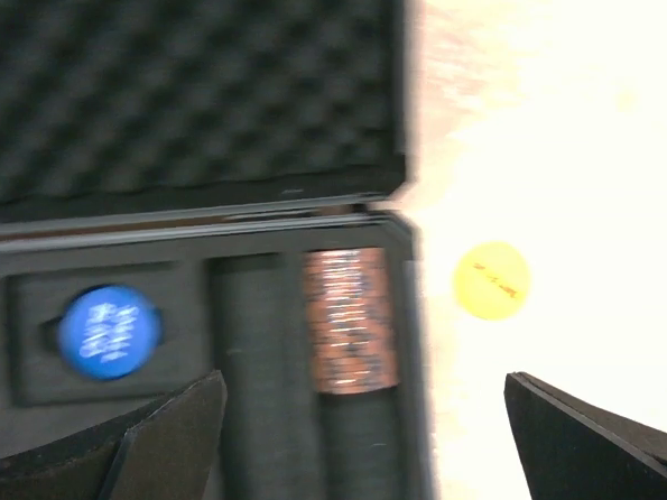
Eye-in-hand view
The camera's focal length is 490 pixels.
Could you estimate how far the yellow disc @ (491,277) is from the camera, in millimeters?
That's 300 millimeters.
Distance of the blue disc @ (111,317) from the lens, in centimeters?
About 25.7 centimeters from the camera.
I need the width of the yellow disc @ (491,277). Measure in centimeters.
About 4.7 centimeters, judging by the image.
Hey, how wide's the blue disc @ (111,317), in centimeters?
The blue disc @ (111,317): about 5.2 centimeters.
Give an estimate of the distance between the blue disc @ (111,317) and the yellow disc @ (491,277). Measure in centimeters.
21.7 centimeters or so.
